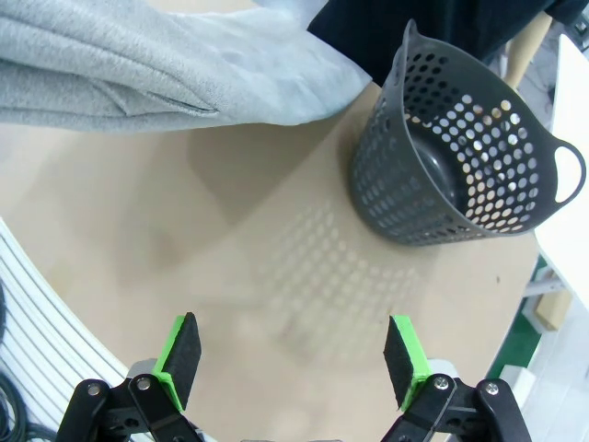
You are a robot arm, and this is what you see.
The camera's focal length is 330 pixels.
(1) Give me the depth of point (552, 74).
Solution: The camera is 86.6 inches from point (552, 74).
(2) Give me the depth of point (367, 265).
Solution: The camera is 18.1 inches from point (367, 265).
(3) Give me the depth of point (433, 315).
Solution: The camera is 18.2 inches from point (433, 315).
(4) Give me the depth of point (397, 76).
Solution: The camera is 11.2 inches from point (397, 76).
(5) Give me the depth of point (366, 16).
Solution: The camera is 17.9 inches from point (366, 16).
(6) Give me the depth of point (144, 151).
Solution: The camera is 17.1 inches from point (144, 151).
